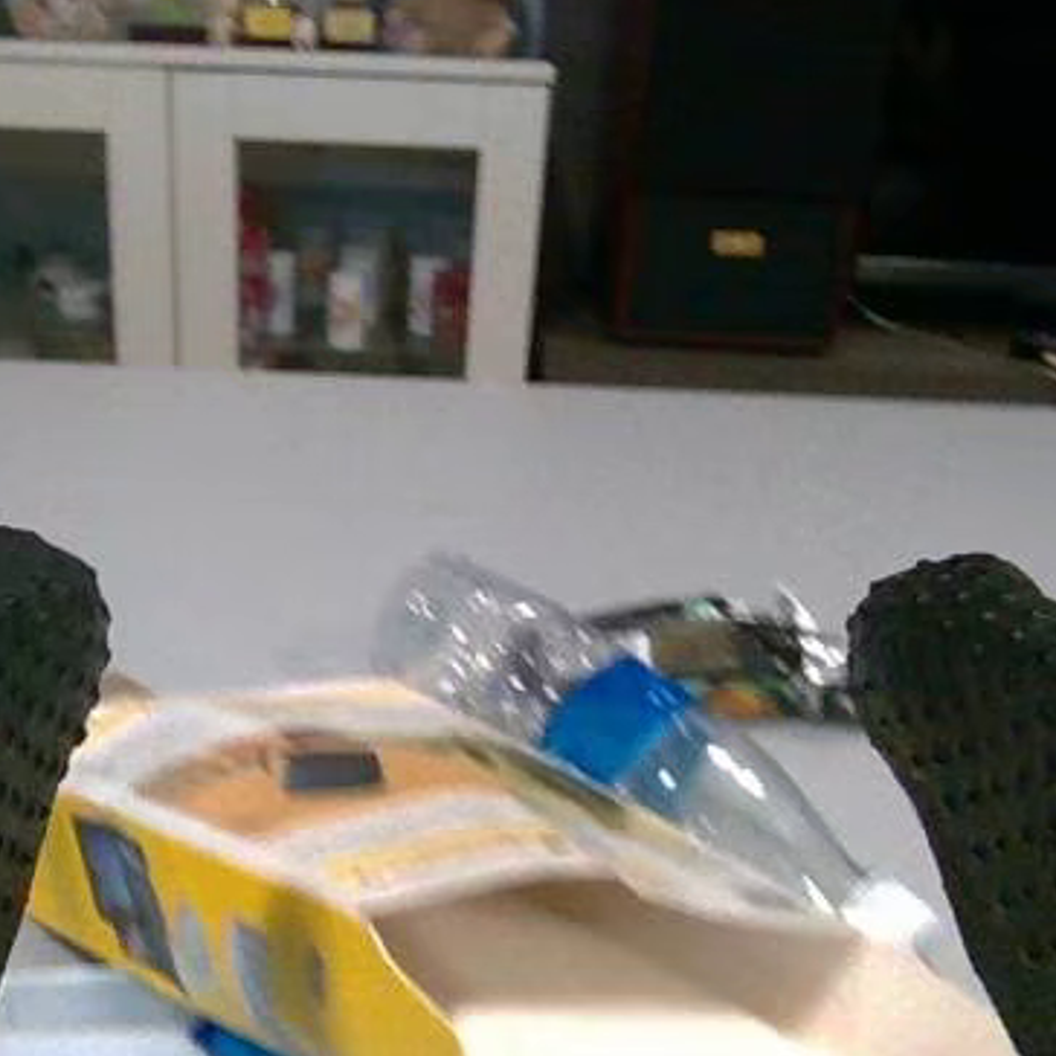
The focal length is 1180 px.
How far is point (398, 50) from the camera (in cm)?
128.5
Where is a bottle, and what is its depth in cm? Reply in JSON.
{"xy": [480, 642], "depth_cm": 31.5}
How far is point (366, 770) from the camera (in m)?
0.197
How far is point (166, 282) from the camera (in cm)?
112.8
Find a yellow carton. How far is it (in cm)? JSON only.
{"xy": [364, 883], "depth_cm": 16.1}
